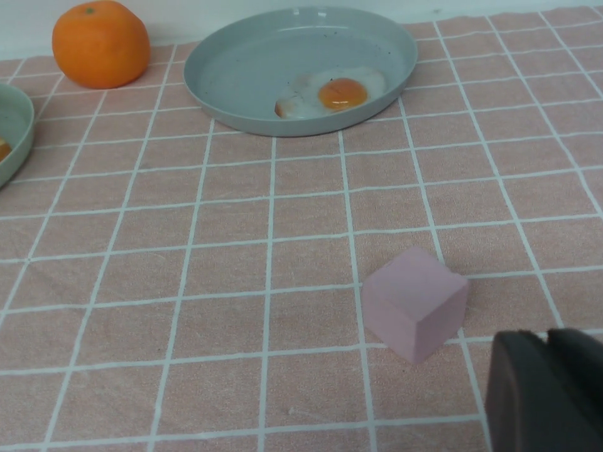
From the camera's point of view, is the spot at [68, 44] more than 67 centimeters away? No
depth of the spot at [240, 312]
[cm] 29.6
What's the z-distance of the spot at [309, 194] from the camera in cm? 36.3
